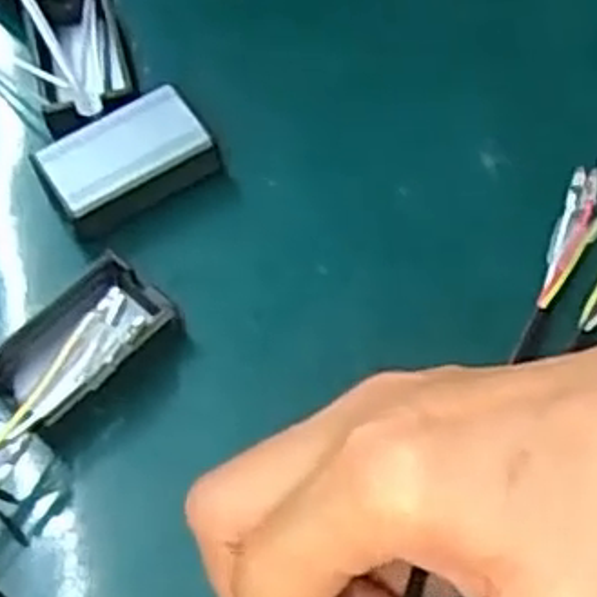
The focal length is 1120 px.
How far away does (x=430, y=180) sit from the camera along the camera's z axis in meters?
0.35

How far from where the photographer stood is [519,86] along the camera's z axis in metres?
0.38

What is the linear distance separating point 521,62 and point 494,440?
20.4 cm

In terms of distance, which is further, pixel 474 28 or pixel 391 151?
pixel 474 28

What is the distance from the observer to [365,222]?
34.5 cm

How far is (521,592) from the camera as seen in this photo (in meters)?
0.22

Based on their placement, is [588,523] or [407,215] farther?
[407,215]

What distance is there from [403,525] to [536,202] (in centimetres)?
15.6

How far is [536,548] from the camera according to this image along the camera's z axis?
0.21 meters

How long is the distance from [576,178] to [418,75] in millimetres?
74

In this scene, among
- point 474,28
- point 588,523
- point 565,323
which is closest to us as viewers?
point 588,523

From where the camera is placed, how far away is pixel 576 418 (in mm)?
220

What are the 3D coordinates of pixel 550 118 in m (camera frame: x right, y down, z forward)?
(0.082, -0.058, 0.365)

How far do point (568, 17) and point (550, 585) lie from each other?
0.799 ft

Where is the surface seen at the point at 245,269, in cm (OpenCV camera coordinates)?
(-1.6, -0.9, 34.3)

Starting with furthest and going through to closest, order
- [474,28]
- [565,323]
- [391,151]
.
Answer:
[474,28], [391,151], [565,323]

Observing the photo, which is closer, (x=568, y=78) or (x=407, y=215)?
(x=407, y=215)

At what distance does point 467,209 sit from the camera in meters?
0.34

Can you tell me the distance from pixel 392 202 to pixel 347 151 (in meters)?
0.03

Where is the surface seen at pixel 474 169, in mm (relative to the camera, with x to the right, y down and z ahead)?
(55, -40, 352)

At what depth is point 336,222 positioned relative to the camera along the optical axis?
1.135ft

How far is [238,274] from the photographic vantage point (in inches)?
13.48
